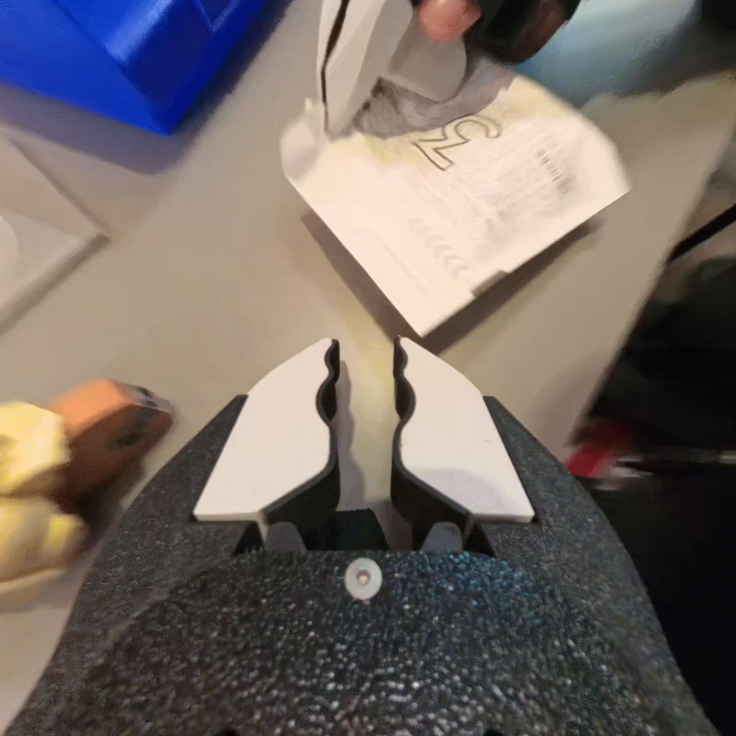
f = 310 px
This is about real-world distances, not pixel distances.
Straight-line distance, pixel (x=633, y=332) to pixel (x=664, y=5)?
around 22.3 cm
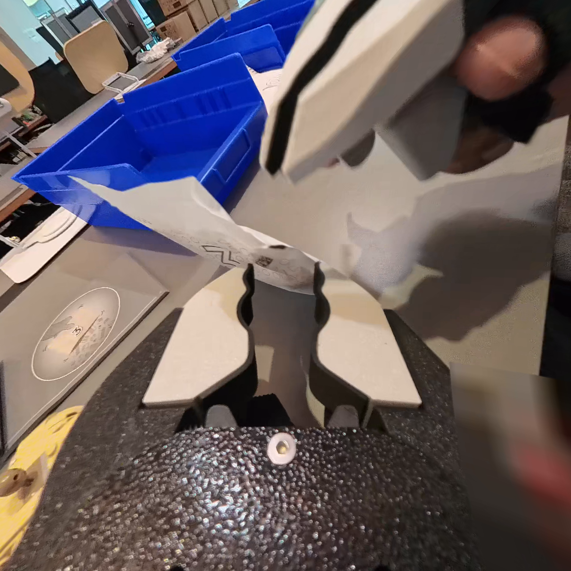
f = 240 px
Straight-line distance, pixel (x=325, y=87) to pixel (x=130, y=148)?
around 51.6 cm
